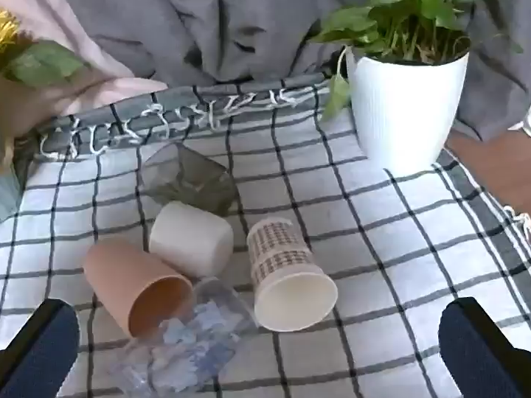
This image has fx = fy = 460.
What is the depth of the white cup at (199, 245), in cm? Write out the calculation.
Real span ≈ 8.2 cm
Edges: (153, 224), (230, 259)
Span in the image = √((230 − 153)² + (259 − 224)²) = 85 px
Depth = focal length × real span ÷ span in the image = 460 × 8.2 ÷ 85 = 44.4 cm
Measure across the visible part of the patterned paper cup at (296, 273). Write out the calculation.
Real span ≈ 6.1 cm
Edges: (252, 277), (322, 271)
Span in the image = √((322 − 252)² + (277 − 271)²) = 70 px
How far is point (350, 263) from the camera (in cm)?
44.7
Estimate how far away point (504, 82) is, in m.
0.515
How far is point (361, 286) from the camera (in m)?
0.424
